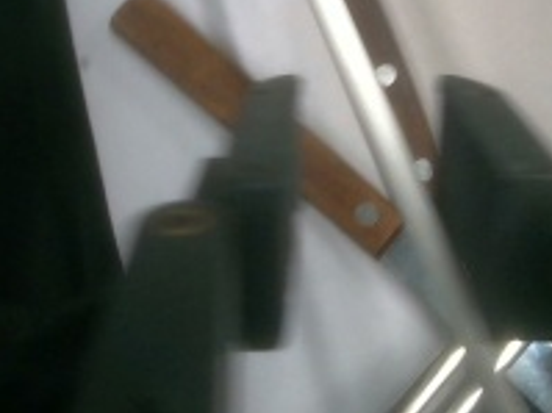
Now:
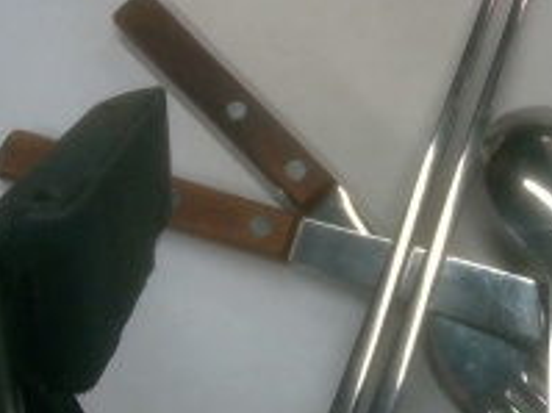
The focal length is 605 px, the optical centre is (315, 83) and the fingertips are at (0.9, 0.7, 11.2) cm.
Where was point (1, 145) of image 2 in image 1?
[125, 0]
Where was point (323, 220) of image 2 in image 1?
[422, 241]
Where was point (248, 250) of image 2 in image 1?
[346, 233]
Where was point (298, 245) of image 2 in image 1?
[393, 250]
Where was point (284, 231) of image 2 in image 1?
[387, 230]
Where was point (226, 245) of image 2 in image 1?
[323, 215]
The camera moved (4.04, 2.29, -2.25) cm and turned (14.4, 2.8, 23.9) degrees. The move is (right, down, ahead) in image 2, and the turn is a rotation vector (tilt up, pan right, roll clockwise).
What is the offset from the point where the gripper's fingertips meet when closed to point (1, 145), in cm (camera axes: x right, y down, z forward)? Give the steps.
Match in image 1: (125, 0)
Lens distortion: small
Without the rotation = (125, 0) rotated by (-14.4, -2.8, -23.9) degrees = (104, 242)
Parallax in x = 104 - 1 = 103 px
Pixels from centre = 104 - 315 = -211 px
Depth = (focal length * move right - pixels from centre * move ahead) / parallax = (605 * 4.04 - (-211) * (-2.25)) / 103 = (2444.2 - 474.75) / 103 = 1969.45 / 103 = 19.1 cm
Right of the camera = (x - centre x) * depth / focal length = (1 - 315) * 19.1 / 605 = -9.9 cm
Down from the camera = (y - centre y) * depth / focal length = (145 - 83) * 19.1 / 605 = 2.0 cm
From the fingertips = (right, down, depth) - fingertips = (-9.9, 2.0, 19.1) - (0.9, 0.7, 11.2) = (-10.8, 1.3, 7.9) cm
Would closing now pinch that exact spot? no
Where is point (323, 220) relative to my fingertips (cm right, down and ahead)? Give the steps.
Match in image 1: (422, 241)
Lens distortion: small
Without the rotation = (422, 241) rotated by (-14.4, -2.8, -23.9) degrees = (493, 353)
Parallax in x = 493 - 323 = 170 px
Pixels from centre = 493 - 315 = 178 px
Depth = (focal length * move right - pixels from centre * move ahead) / parallax = (605 * 4.04 - 178 * (-2.25)) / 170 = (2444.2 - (-400.5)) / 170 = 2844.7 / 170 = 16.7 cm
Right of the camera = (x - centre x) * depth / focal length = (323 - 315) * 16.7 / 605 = 0.2 cm
Down from the camera = (y - centre y) * depth / focal length = (220 - 83) * 16.7 / 605 = 3.8 cm
From the fingertips = (right, down, depth) - fingertips = (0.2, 3.8, 16.7) - (0.9, 0.7, 11.2) = (-0.7, 3.1, 5.5) cm
Would closing now pinch that exact spot? no
